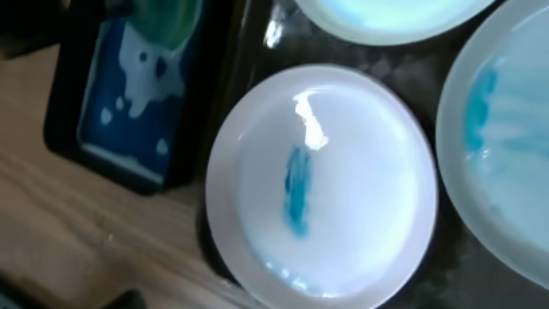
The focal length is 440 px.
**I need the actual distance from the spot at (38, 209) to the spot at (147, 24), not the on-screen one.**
A straight line from the spot at (38, 209) to the spot at (147, 24) would be 27.0 cm long.

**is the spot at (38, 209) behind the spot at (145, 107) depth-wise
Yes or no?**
yes

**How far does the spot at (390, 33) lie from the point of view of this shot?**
The spot at (390, 33) has a depth from the camera of 30.9 cm.

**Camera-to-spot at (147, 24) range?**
The z-distance from the camera to the spot at (147, 24) is 42.3 cm.

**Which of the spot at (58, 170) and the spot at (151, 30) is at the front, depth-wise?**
Comparing the spot at (58, 170) and the spot at (151, 30), the smaller distance from the camera belongs to the spot at (151, 30).

